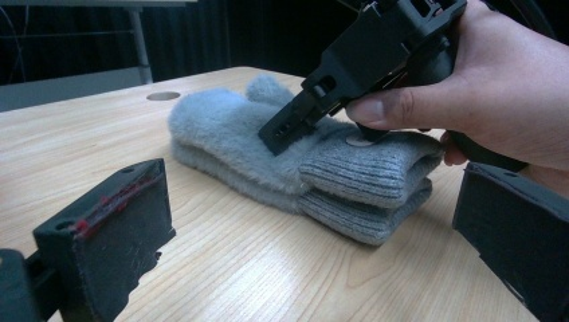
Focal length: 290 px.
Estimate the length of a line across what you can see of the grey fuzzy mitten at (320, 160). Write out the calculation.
True size ≈ 21.0 cm
Edges: (175, 106), (425, 200)
Size in pixels = √((425 - 175)² + (200 - 106)²) = 267 px
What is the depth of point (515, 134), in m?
0.12
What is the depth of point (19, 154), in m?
0.28
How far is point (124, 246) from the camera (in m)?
0.07
